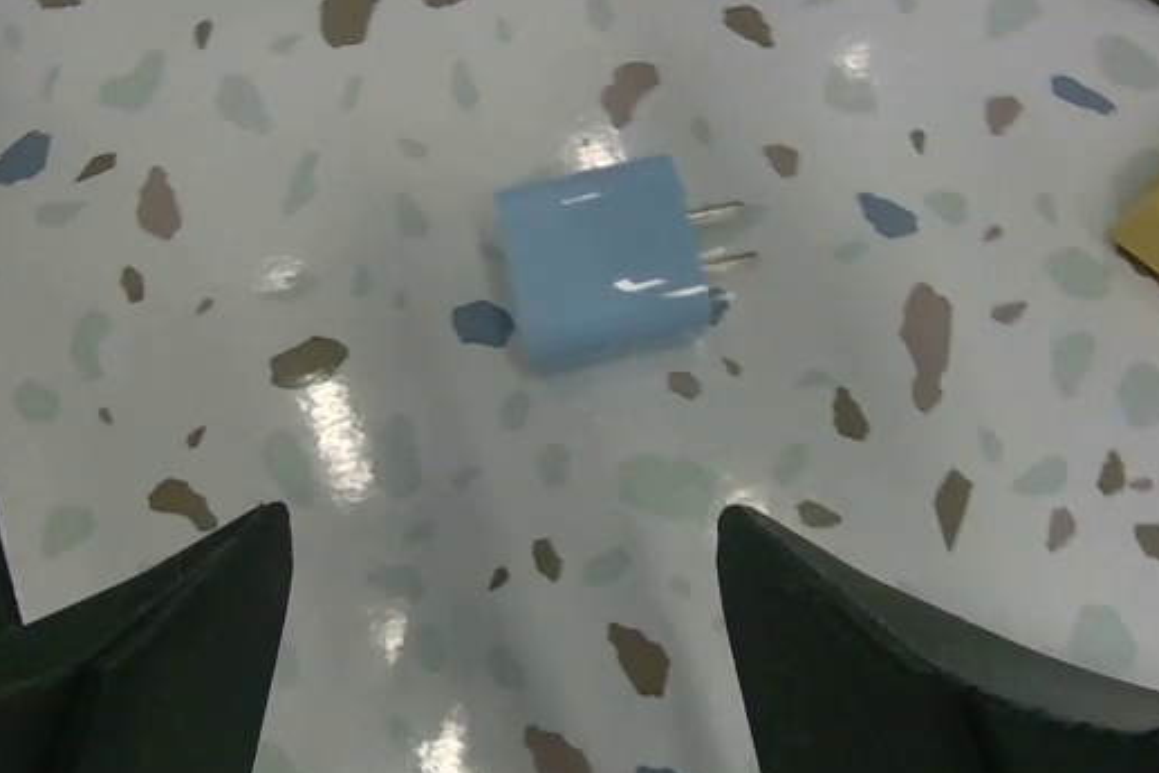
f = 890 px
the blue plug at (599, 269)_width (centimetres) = 4.2
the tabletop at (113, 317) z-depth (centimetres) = 23.0
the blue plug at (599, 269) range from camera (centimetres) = 19.4
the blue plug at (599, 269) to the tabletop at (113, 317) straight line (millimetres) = 129
